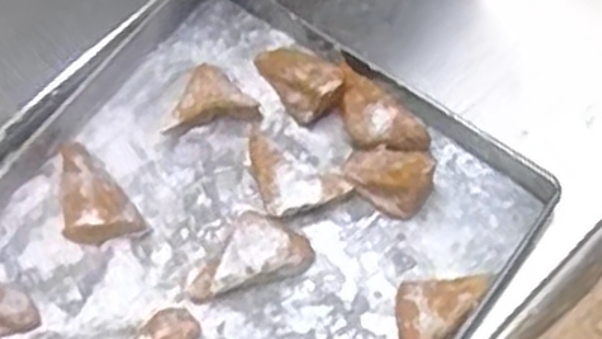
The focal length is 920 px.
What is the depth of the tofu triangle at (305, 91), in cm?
67.1
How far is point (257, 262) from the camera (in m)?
0.609
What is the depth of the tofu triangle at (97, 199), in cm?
65.6
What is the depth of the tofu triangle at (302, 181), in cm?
64.4
